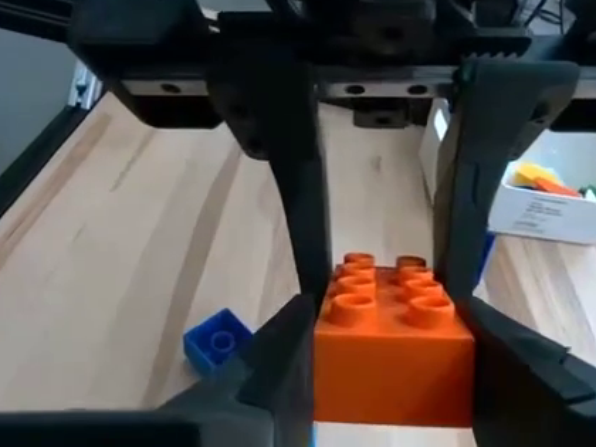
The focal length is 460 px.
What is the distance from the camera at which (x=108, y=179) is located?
0.38m

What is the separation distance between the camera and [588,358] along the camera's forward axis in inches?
12.86

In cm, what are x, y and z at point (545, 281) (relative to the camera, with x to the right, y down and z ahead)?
(21.6, 5.1, 38.0)

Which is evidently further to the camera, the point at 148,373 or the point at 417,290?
the point at 148,373

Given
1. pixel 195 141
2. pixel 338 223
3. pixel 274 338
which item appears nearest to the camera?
pixel 274 338

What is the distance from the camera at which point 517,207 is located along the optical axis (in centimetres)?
38.6

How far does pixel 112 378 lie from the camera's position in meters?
0.27

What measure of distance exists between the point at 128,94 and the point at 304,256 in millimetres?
83

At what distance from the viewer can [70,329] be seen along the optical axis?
284 millimetres

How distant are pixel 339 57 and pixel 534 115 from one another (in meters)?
0.06

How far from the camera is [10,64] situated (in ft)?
1.55

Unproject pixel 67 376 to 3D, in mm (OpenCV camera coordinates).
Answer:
(-126, 84, 263)

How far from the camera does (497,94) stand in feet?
0.39

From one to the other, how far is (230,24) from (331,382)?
102mm

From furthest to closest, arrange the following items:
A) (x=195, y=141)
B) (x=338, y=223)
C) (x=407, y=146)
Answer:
(x=407, y=146) → (x=195, y=141) → (x=338, y=223)

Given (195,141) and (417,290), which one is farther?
(195,141)

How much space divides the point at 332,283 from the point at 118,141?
13.65 inches

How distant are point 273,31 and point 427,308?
0.296ft

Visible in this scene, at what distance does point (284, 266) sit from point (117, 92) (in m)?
0.21

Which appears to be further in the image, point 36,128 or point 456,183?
point 36,128

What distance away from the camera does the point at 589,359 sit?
1.069 feet

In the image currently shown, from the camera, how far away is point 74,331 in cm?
28.3

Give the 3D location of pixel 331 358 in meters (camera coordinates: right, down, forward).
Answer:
(0.007, 0.027, 0.092)
